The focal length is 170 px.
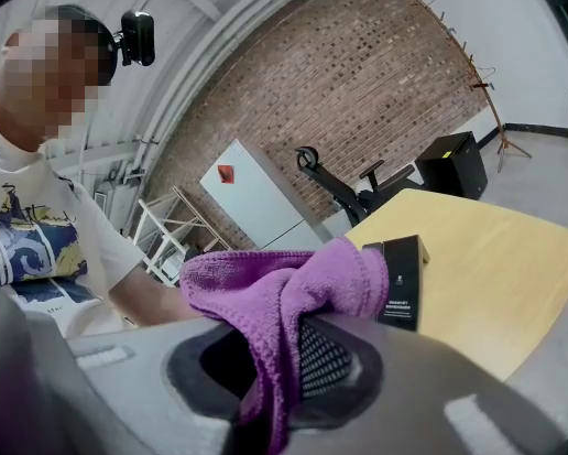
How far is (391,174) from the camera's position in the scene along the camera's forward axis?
1.389 metres

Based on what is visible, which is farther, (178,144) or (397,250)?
(178,144)

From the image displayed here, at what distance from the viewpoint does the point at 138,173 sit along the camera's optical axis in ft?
5.264

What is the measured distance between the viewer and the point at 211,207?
74.50 inches

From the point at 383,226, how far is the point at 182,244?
2518 millimetres

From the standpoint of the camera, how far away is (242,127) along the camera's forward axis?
144.0 cm

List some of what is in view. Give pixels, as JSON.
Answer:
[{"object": "cloth", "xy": [285, 282]}]

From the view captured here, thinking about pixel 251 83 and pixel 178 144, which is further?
pixel 178 144

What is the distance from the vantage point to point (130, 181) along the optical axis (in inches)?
65.89

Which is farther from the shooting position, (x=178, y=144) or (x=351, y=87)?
(x=178, y=144)

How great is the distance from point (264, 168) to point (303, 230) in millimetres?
533

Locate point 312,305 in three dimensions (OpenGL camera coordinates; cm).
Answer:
(1.5, -4.1, -8.2)

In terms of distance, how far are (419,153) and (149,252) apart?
4.175 metres

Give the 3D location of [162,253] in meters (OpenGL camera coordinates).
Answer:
(-1.557, -0.345, -1.831)

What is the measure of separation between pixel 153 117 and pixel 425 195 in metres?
2.048

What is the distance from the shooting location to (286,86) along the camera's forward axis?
1215mm

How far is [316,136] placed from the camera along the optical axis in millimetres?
1374

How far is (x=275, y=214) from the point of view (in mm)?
1195
